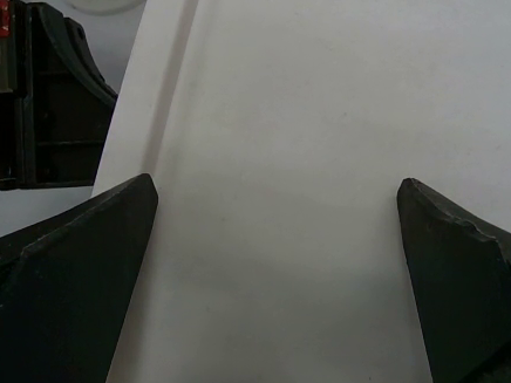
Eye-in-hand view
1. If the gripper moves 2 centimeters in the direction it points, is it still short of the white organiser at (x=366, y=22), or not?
Yes.
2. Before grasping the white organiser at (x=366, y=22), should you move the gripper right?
Yes.
